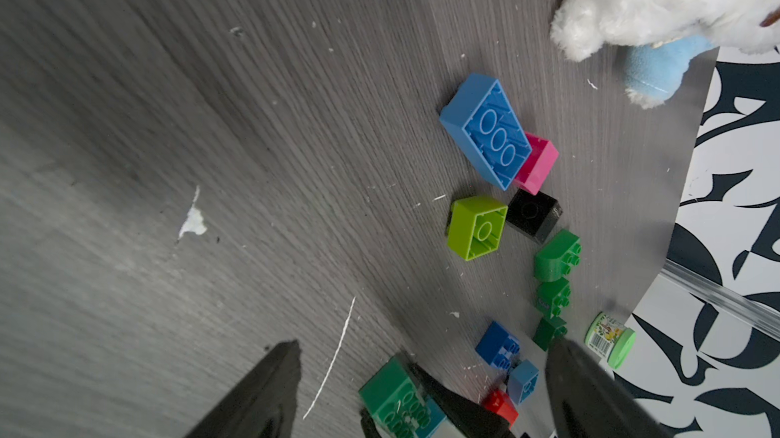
Query: How far forward along the approach axis does the black brick seen at (534, 213) sit relative to the gripper's fingertips? Round it. Don't use digits.
Result: fifteen centimetres
Query: Which way should the end effector shift to line up with the black brick seen at (534, 213), left or right?
Result: right
